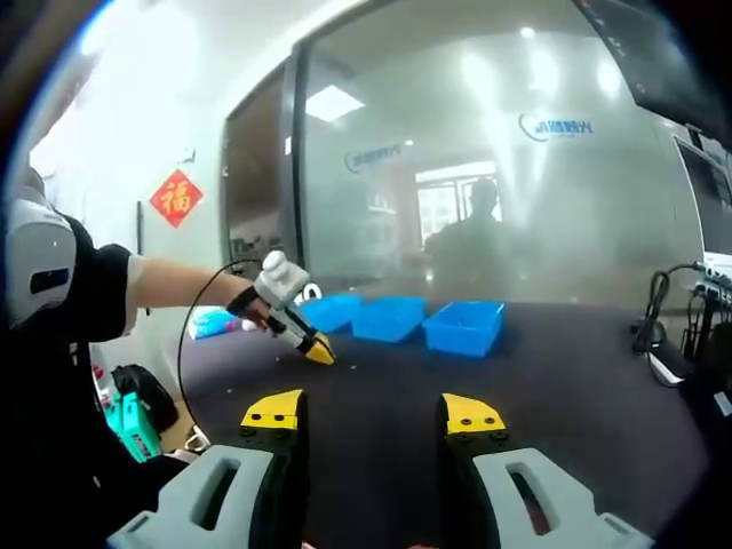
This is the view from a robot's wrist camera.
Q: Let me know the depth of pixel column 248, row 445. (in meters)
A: Pixel column 248, row 445 sits about 0.06 meters away.
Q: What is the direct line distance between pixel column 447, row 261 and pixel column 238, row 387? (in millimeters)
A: Just about 650 millimeters.
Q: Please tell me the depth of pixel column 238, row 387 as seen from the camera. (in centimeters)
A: It's 31 centimeters away.
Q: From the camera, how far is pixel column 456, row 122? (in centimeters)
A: 61 centimeters.
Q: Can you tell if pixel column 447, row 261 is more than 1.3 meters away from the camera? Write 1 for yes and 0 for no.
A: 0
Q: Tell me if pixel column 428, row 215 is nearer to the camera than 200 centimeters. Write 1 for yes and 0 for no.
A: 1
